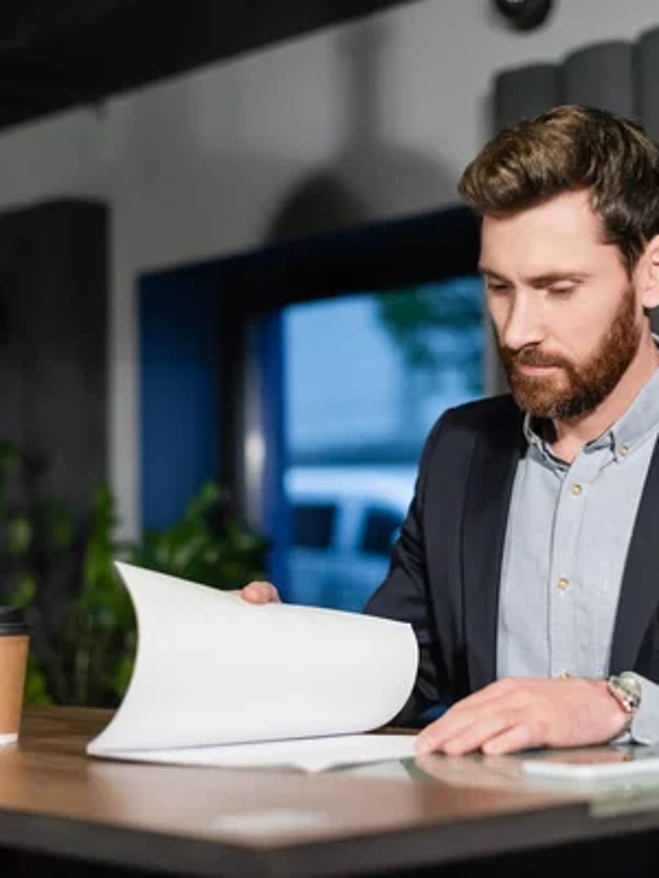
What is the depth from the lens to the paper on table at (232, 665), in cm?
153.5
